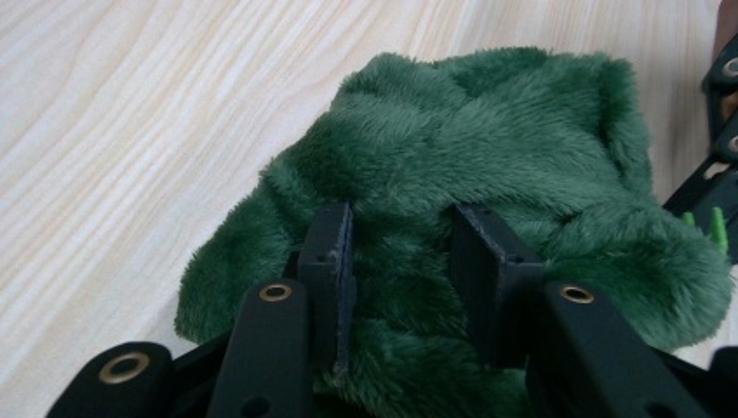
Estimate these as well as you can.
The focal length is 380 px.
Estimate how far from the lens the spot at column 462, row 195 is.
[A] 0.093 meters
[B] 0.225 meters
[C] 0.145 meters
[A]
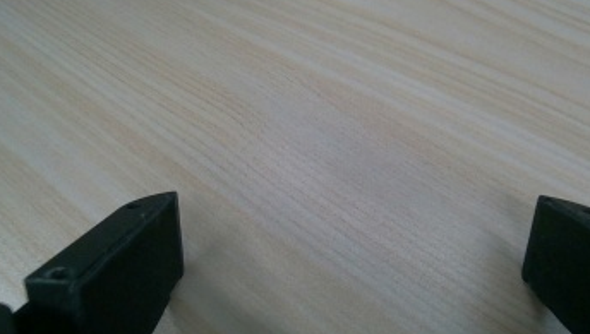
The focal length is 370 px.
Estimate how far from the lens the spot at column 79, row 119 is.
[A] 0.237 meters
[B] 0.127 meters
[B]
